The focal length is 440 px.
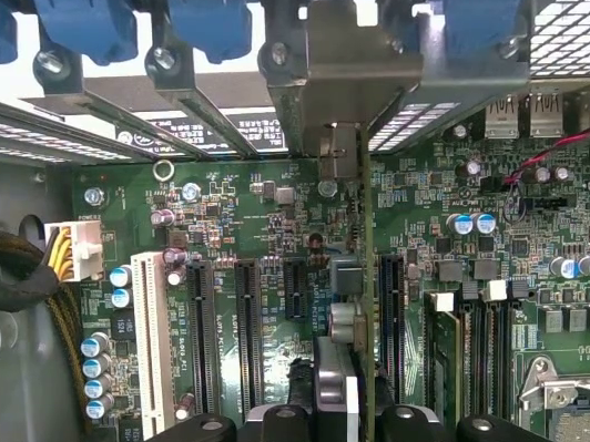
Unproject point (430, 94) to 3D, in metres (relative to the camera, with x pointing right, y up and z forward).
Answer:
(0.027, 0.025, 0.085)

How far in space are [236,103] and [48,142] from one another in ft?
0.22

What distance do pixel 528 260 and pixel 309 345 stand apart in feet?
0.34

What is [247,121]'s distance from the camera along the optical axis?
121mm

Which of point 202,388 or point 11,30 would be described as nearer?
point 11,30

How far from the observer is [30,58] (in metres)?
0.08

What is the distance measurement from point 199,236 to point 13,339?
0.08m

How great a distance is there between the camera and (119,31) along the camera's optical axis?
0.07 metres

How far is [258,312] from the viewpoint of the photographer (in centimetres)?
18.9

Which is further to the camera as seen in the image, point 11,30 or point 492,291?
point 492,291

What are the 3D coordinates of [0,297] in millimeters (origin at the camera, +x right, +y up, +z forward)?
(-89, -23, 132)

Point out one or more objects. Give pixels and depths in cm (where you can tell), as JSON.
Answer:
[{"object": "gpu", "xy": [339, 387]}, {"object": "motherboard", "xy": [235, 213], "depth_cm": 18.9}]

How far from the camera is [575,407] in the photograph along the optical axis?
0.605 feet

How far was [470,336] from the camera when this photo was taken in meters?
0.18

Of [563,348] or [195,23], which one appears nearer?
[195,23]

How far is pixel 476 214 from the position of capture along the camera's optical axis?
18.3 centimetres

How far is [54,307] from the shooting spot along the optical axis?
0.591 feet

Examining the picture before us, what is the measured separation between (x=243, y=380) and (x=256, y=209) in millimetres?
75
